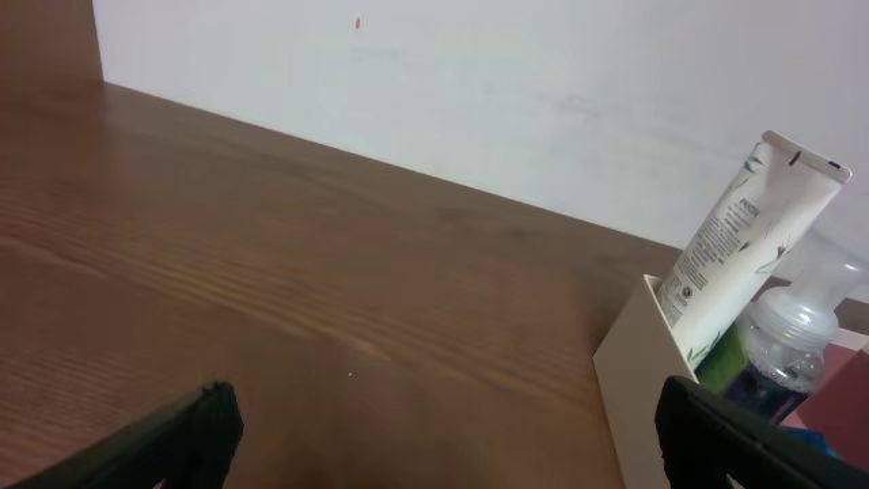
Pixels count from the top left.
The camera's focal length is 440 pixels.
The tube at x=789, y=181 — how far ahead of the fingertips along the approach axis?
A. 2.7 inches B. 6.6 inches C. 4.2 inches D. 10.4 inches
B
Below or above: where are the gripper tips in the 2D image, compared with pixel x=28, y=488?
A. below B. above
B
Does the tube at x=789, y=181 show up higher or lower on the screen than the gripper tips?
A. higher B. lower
A
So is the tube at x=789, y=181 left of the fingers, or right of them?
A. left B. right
B
